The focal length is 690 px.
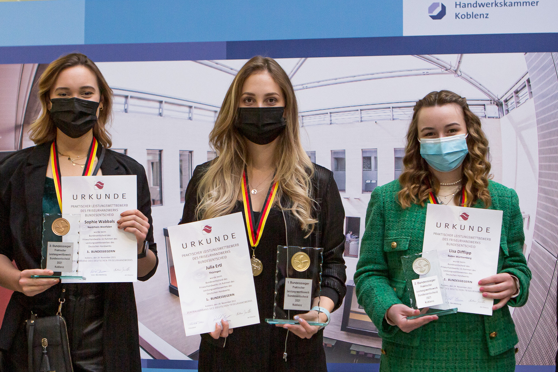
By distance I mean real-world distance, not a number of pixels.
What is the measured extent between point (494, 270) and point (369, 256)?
37 cm

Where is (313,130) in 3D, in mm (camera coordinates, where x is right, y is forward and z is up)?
(182, 3699, 294)

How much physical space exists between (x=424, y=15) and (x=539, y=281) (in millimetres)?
1487

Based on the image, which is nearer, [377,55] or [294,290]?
[294,290]

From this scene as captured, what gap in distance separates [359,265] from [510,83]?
5.97ft

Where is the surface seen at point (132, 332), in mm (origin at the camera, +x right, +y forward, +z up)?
(-435, 2019, -434)

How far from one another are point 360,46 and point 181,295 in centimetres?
215

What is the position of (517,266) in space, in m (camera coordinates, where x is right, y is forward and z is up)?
(0.72, 2.10, -0.24)

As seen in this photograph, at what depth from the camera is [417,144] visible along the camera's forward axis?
7.07 ft

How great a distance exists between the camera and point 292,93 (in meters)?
2.06

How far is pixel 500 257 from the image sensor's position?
6.91 ft

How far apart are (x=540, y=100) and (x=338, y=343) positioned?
5.35 ft

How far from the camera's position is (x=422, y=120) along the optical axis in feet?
6.88

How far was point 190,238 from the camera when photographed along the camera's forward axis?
190 centimetres

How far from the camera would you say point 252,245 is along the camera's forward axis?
195 centimetres

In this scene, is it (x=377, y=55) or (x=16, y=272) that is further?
(x=377, y=55)

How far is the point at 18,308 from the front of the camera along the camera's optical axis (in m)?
1.95

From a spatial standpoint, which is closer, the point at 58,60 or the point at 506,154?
the point at 58,60

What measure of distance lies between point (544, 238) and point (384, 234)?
1.75 m

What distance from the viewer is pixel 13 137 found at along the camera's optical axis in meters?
3.76

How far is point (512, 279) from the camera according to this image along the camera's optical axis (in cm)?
201
